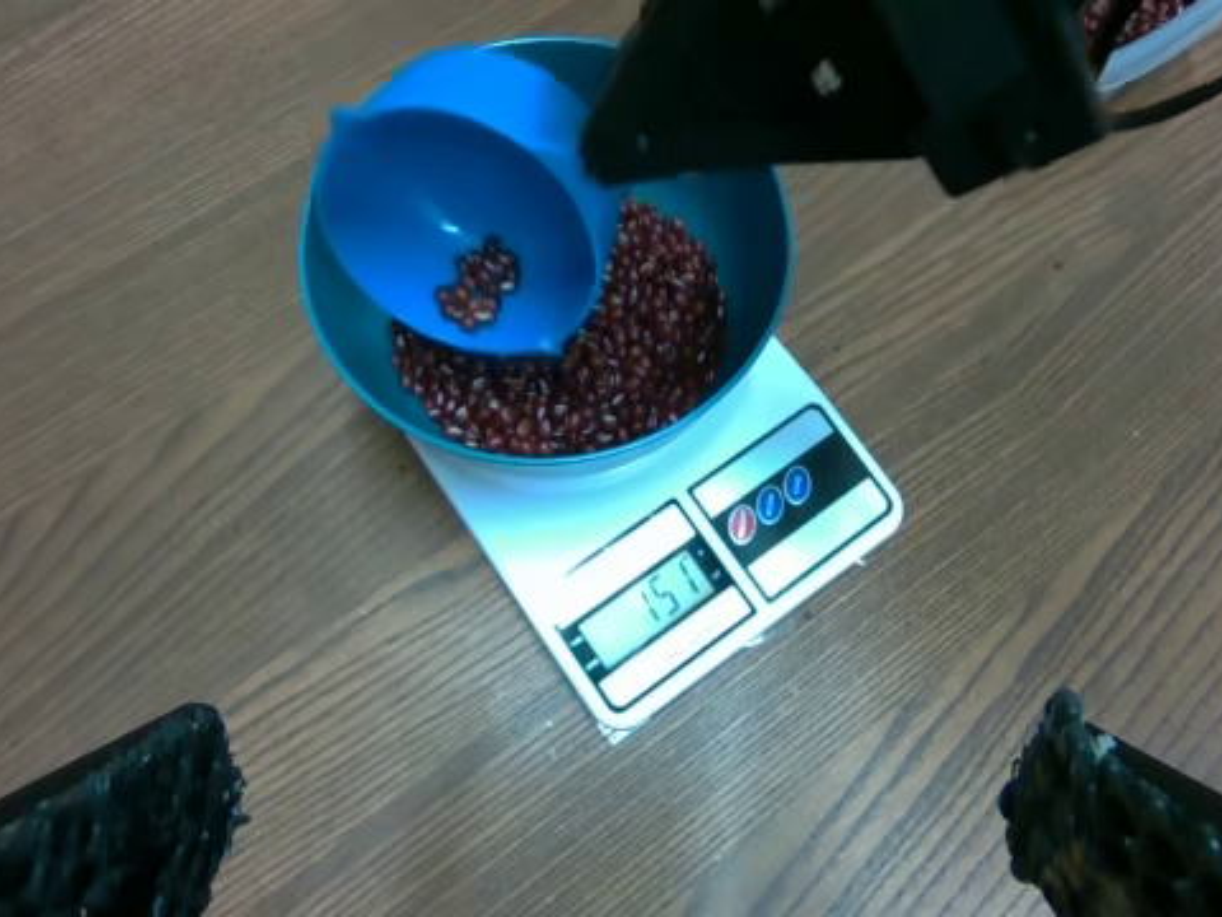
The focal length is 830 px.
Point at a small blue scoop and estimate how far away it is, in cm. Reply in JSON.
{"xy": [459, 202], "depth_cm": 24.4}
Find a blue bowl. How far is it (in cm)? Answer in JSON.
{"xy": [762, 268], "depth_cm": 30.1}
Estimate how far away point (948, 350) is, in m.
0.38
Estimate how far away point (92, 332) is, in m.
0.38
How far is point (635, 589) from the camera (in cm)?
32.3
